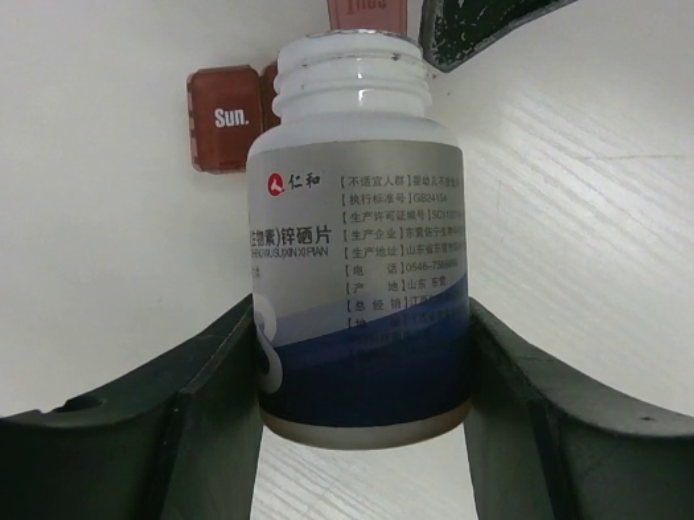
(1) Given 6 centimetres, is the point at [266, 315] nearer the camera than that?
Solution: No
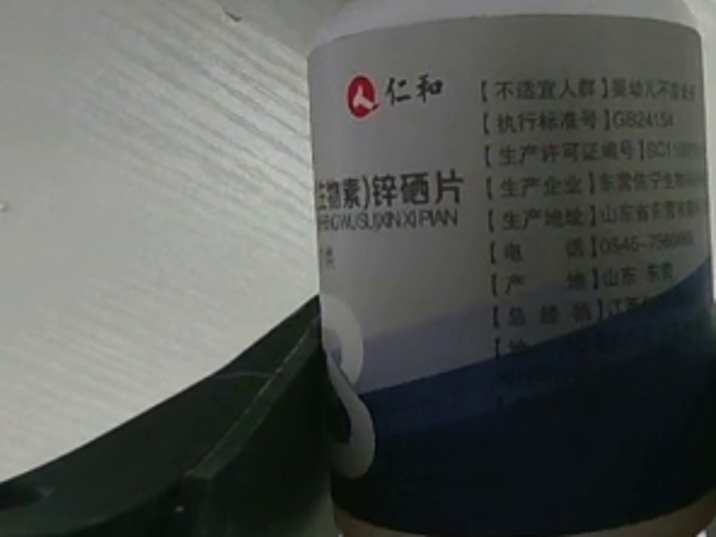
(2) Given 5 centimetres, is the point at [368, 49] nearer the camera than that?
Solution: No
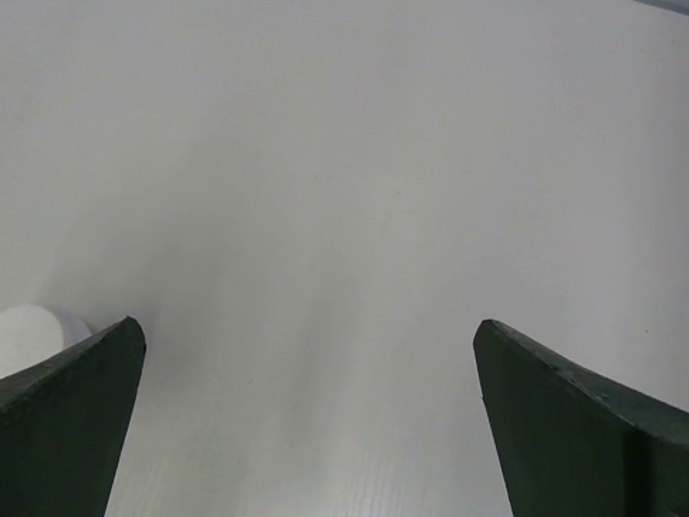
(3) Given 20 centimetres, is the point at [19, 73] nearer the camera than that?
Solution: No
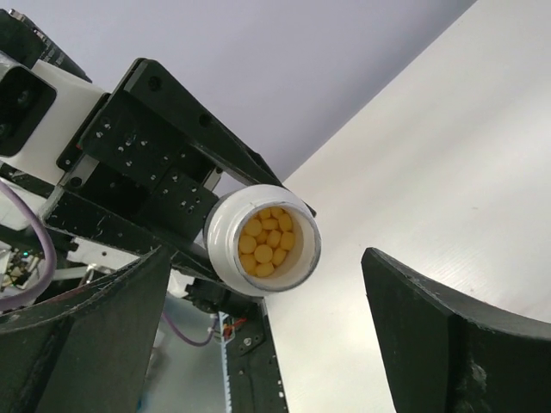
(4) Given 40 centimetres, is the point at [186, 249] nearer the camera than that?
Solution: Yes
